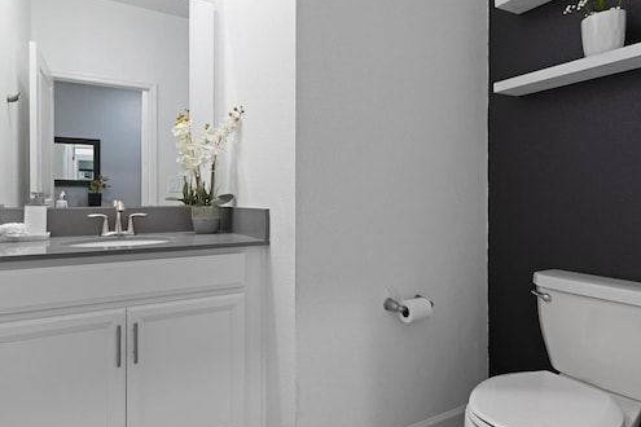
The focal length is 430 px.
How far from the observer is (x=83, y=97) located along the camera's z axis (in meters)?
1.83

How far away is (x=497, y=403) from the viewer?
136cm

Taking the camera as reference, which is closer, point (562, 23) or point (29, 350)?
point (29, 350)

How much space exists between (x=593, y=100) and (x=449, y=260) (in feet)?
2.65

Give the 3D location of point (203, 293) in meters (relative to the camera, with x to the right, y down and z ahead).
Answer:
(-0.42, 0.28, 1.54)

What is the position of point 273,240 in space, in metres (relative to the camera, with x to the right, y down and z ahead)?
(-0.18, 0.10, 1.64)

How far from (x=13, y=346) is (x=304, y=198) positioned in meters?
0.99

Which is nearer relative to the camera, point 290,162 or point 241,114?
point 290,162

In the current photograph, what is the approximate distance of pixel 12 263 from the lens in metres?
1.21

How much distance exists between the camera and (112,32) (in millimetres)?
1876

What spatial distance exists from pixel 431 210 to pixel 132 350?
1.26m

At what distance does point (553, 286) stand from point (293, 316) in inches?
36.8

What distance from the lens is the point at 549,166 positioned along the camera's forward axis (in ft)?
5.92

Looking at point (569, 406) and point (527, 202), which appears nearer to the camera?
point (569, 406)

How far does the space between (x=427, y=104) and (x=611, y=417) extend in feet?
3.96

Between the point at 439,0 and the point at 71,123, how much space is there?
167 centimetres

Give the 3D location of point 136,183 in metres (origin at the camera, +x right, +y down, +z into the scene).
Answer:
(-0.85, -0.14, 1.95)

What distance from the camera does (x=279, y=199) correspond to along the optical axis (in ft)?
5.25

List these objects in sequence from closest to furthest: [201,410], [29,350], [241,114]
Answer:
1. [29,350]
2. [201,410]
3. [241,114]

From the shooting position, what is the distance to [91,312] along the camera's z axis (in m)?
1.34

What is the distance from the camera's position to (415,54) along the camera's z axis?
177 centimetres

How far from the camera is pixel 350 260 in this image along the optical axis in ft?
5.32

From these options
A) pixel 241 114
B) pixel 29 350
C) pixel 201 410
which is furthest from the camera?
pixel 241 114
